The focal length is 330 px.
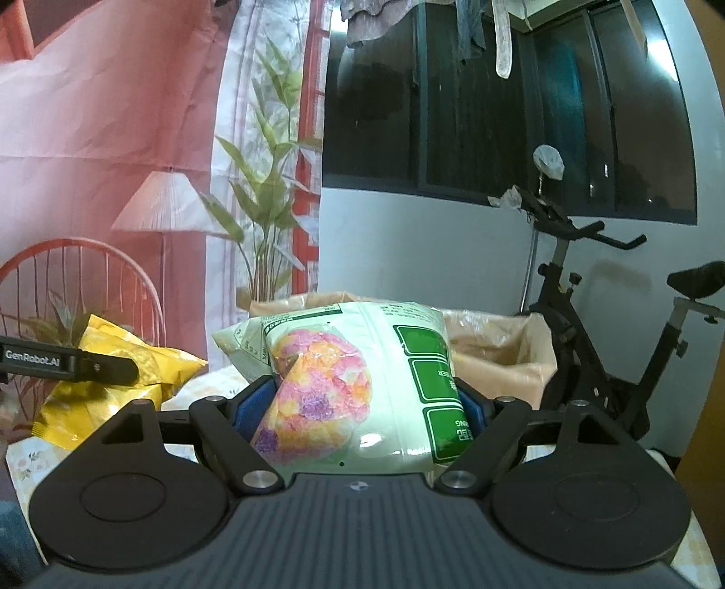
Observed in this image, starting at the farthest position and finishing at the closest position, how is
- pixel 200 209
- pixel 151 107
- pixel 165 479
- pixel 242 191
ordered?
1. pixel 242 191
2. pixel 200 209
3. pixel 151 107
4. pixel 165 479

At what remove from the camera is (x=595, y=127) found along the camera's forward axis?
1.261 m

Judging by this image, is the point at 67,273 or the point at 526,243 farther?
the point at 526,243

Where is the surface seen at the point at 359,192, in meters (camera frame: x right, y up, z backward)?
(0.001, 0.412, -1.266)

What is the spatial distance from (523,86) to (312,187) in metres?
1.572

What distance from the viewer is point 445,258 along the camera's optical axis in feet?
4.714

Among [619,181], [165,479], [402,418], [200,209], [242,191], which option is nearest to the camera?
[165,479]

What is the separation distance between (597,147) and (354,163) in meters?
1.250

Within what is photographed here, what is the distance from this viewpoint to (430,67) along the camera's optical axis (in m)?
1.385

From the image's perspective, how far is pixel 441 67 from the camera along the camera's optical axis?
4.705 ft

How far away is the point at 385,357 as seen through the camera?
112 millimetres

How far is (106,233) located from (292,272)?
1.680 ft

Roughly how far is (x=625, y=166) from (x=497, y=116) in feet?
2.499

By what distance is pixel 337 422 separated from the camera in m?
0.096

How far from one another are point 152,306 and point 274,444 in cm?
61.3

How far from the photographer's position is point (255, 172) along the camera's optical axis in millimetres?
744

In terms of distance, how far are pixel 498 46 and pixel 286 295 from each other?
2.934 feet

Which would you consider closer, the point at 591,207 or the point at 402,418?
the point at 402,418

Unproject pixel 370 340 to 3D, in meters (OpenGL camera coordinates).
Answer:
(0.004, -0.014, -0.116)

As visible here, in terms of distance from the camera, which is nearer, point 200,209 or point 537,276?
point 200,209

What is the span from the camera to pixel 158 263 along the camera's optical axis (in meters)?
0.573

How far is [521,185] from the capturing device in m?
1.626

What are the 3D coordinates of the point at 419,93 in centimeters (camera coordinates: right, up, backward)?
(28.9, 97.4, -137.4)
